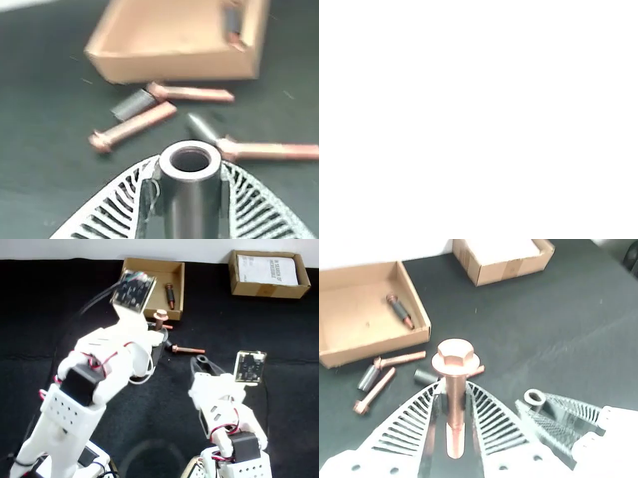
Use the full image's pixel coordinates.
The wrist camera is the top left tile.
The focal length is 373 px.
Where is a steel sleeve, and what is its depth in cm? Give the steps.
Position in the image: (190, 216)
Edges: (162, 198), (220, 200)
Span in pixels = sqrt((220 - 162)**2 + (200 - 198)**2) = 58 px
Real span ~ 2.0 cm
Depth = focal length * real span / span in pixels = 373 * 2.0 / 58 = 12.9 cm
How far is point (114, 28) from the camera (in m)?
0.386
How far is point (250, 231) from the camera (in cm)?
9.7
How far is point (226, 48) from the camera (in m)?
0.310
